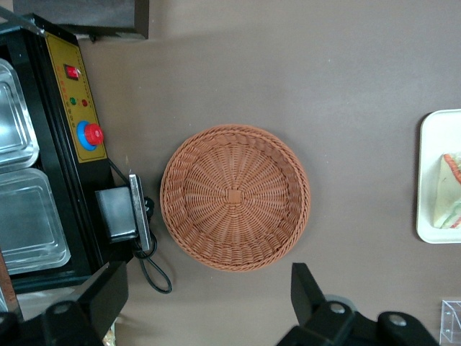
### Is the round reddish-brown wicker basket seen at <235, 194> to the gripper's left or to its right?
Right, I think.

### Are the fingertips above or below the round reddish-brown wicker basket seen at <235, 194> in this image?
The fingertips appear below the round reddish-brown wicker basket seen at <235, 194> in the image.

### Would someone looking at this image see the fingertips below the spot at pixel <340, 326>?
No.

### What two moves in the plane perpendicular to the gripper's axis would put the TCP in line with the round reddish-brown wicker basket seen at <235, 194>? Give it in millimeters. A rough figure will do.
The gripper should go 21 mm right and 51 mm down.

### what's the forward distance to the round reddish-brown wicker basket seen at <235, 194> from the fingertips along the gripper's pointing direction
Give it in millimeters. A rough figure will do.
407 mm along the approach axis.

